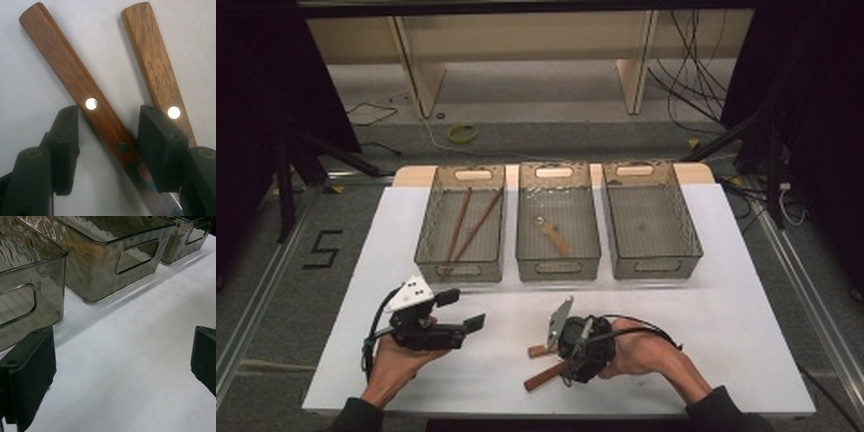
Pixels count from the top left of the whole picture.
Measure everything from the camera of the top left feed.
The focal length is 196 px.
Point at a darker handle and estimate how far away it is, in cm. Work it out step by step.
Pixel: (81, 90)
Edge pixels: (69, 93), (92, 77)
Span in the image = √((92 − 69)² + (93 − 77)²) = 28 px
True span ≈ 1.5 cm
Depth = focal length × true span ÷ span in the image = 196 × 1.5 ÷ 28 = 10.5 cm
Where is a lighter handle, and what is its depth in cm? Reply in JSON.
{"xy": [153, 59], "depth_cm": 10.1}
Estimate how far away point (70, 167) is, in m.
0.071
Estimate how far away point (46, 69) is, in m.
0.112
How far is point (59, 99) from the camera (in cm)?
11.1
